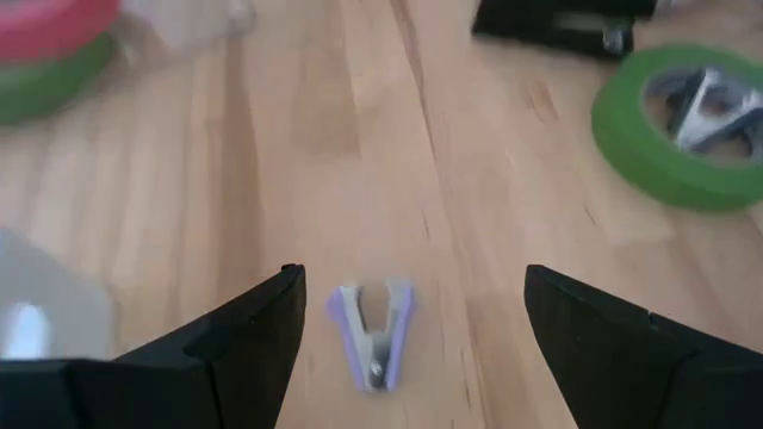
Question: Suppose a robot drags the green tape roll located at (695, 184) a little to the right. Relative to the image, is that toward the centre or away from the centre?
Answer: Away from the centre

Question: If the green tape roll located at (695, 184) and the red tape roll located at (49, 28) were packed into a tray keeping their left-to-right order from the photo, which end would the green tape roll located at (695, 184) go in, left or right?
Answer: Right

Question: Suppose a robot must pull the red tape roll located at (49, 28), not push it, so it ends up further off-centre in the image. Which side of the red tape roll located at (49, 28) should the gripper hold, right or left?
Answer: Left

